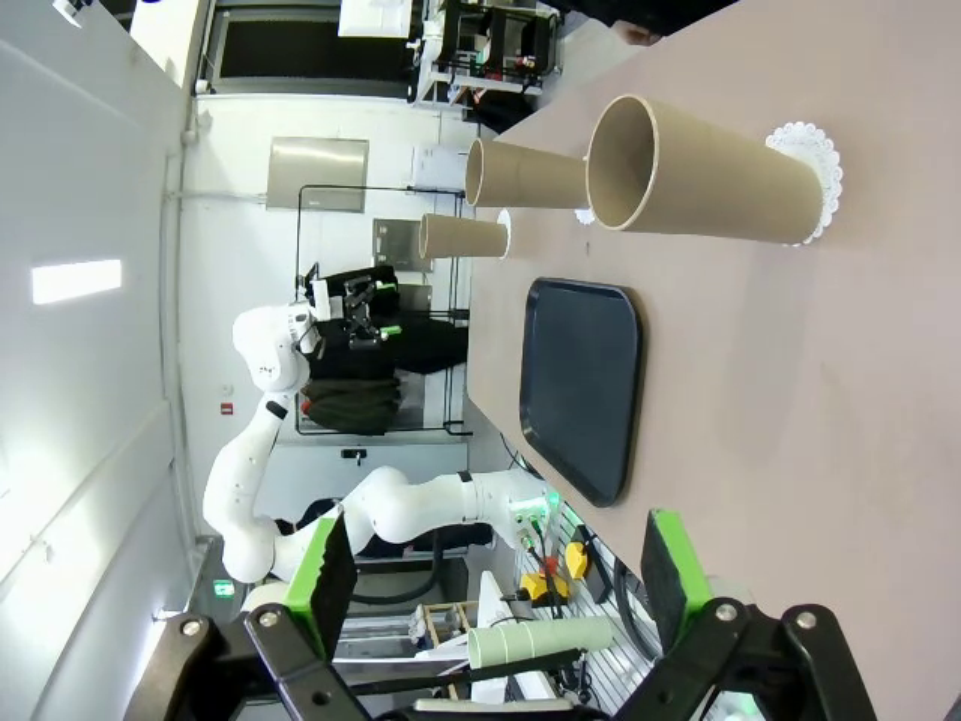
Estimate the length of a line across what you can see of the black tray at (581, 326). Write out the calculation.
Real size ≈ 26.5 cm
Edge pixels: (572, 483), (588, 284)
Size in the image = √((588 − 572)² + (483 − 284)²) = 200 px
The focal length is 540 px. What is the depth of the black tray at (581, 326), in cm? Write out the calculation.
Distance from the camera = focal length × real size ÷ size in the image = 540 × 26.5 ÷ 200 = 71.5 cm
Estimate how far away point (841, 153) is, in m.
0.297
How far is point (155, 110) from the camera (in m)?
2.941
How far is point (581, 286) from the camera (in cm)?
67.6
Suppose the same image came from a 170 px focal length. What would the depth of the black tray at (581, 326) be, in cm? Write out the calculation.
Distance from the camera = focal length × real size ÷ size in the image = 170 × 26.5 ÷ 200 = 22.5 cm
